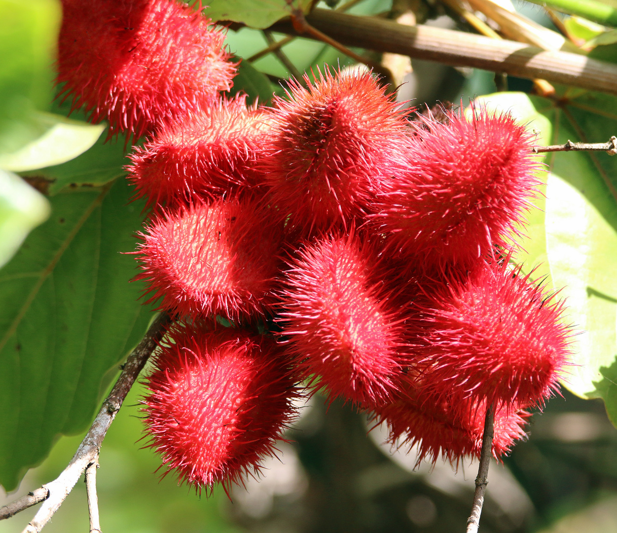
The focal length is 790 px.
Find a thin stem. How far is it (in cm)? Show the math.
Location: (335, 43)
Edges: (292, 17), (390, 76)
Size in pixels = √((390 − 292)² + (76 − 17)²) = 114 px
Real size ≈ 3.6 cm
Distance from the camera = focal length × real size / size in pixels = 790 × 3.6 / 114 = 24.9 cm
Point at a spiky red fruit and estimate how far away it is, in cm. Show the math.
Location: (344, 321)
Edges: (318, 242), (371, 404)
Size in pixels = √((371 − 318)² + (404 − 242)²) = 170 px
Real size ≈ 3.9 cm
Distance from the camera = focal length × real size / size in pixels = 790 × 3.9 / 170 = 18.1 cm
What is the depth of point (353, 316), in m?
0.179
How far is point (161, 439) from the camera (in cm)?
19.6
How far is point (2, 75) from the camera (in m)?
0.148
